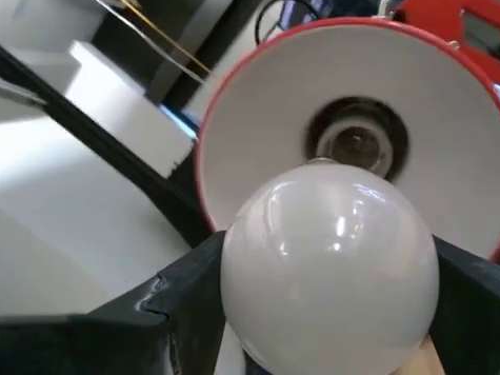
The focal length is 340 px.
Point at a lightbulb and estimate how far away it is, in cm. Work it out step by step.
Position in the image: (328, 272)
Edge pixels: (221, 267), (437, 267)
Span in the image = 437 - 221 = 216 px
Physical span ~ 5.2 cm
Distance from the camera = focal length * physical span / span in the image = 340 * 5.2 / 216 = 8.2 cm
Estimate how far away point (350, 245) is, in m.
0.077
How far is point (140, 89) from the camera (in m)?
3.318
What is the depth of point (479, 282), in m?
0.069
